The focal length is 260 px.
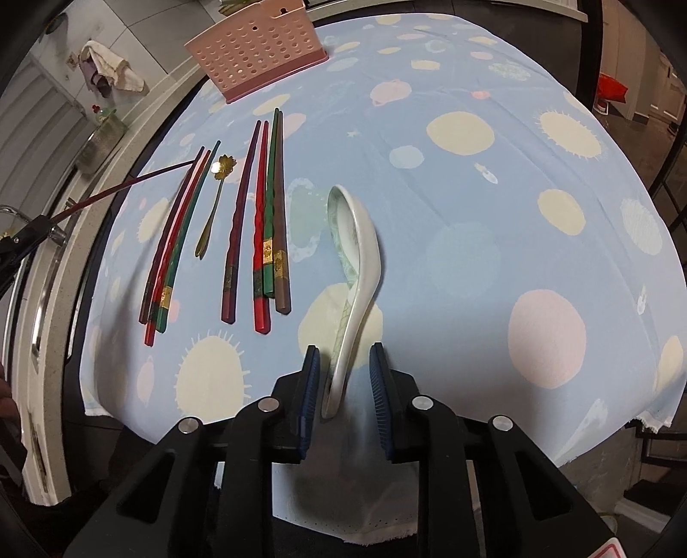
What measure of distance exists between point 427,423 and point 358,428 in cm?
5.3

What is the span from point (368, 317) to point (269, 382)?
64 millimetres

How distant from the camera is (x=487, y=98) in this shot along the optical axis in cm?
16.5

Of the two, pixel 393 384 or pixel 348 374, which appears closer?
pixel 393 384

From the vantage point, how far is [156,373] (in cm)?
16.5

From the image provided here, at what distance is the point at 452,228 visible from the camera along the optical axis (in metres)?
0.133

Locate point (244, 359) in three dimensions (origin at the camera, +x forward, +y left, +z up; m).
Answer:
(0.144, 0.059, -0.041)

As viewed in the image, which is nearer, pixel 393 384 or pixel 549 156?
pixel 393 384

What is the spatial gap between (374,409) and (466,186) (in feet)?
0.441

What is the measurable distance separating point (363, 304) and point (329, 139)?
0.149m

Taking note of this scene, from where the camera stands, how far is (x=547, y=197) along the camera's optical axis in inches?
4.76

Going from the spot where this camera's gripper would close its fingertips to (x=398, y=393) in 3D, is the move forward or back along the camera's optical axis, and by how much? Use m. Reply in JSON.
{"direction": "back", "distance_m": 0.043}

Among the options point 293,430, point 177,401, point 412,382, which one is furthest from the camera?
point 177,401

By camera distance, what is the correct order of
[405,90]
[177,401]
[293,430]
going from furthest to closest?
[405,90], [177,401], [293,430]

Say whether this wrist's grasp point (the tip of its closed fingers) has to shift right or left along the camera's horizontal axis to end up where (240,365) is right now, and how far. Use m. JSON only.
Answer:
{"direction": "left", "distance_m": 0.062}

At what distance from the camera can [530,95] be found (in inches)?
6.07

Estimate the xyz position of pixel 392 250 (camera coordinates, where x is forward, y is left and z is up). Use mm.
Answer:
(140, -25, 20)

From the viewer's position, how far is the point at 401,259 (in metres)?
0.136

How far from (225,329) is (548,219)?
208 millimetres

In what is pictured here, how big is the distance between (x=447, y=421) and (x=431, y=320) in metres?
0.059

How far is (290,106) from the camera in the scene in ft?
0.804

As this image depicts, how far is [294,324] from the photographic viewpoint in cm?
14.2

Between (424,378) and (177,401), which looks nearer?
(424,378)

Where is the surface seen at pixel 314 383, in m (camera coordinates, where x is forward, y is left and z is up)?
(0.100, 0.012, -0.037)

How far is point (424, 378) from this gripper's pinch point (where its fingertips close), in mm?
39

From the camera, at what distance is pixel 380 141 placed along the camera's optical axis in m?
0.175

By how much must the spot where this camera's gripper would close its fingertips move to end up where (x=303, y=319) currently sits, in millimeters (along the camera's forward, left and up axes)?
(12, 23, 20)
